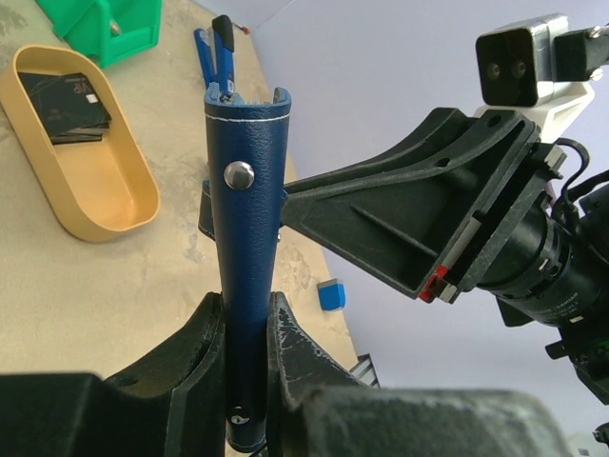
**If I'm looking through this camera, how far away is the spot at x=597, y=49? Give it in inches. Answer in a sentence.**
The spot at x=597, y=49 lies at roughly 8.1 inches from the camera.

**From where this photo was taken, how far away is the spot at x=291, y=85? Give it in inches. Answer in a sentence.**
The distance from the camera to the spot at x=291, y=85 is 33.8 inches.

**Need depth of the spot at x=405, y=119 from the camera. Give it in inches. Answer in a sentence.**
Seen from the camera, the spot at x=405, y=119 lies at a depth of 29.5 inches.

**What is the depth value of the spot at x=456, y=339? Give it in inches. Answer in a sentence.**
The picture puts the spot at x=456, y=339 at a depth of 28.6 inches.

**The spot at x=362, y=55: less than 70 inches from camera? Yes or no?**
Yes

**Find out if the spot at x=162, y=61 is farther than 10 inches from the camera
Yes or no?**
Yes

